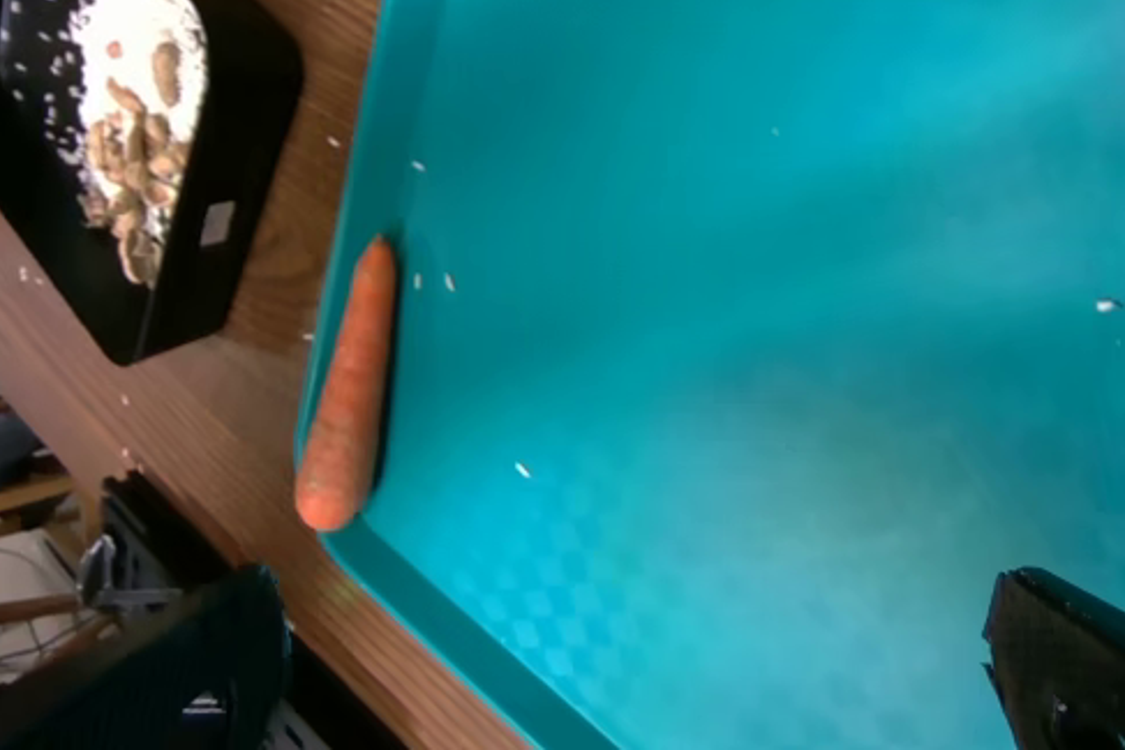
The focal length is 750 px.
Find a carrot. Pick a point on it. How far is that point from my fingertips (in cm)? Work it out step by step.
Where the fingertips would meet: at (636, 607), depth ≈ 9.5 cm
Carrot: at (333, 476), depth ≈ 30.7 cm
Ahead = object depth - fingertip depth = 30.7 - 9.5 = 21.2 cm
Right of the fingertips ≈ -12.5 cm
Down from the fingertips ≈ 2.5 cm
Total distance = √(ahead² + right² + down²) = √(21.2² + (-12.5)² + 2.5²) = 24.7 cm
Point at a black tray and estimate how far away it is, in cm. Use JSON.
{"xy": [148, 319], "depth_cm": 33.3}
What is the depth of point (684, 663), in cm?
26.1
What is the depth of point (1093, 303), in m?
0.18
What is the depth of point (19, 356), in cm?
52.4
